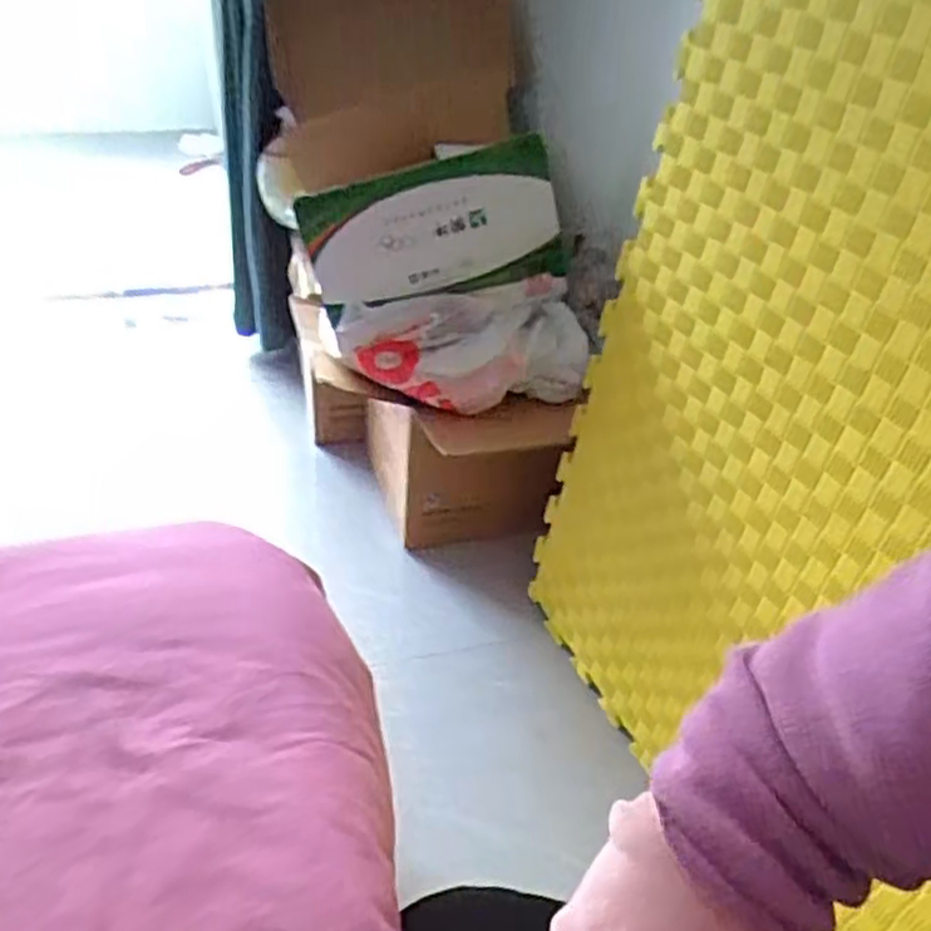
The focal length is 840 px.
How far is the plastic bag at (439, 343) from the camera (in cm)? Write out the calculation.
Edges: (329, 354), (574, 313)
Real size ≈ 35.6 cm
Size in the image = √((574 - 329)² + (354 - 313)²) = 248 px
Distance from the camera = focal length · real size / size in the image = 840 · 35.6 / 248 = 120.6 cm
